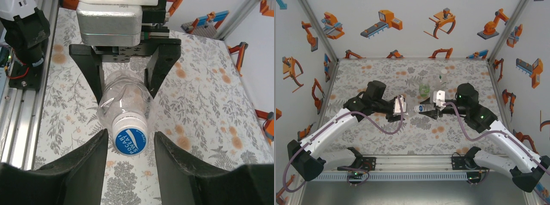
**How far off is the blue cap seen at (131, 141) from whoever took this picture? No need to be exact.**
0.14 m

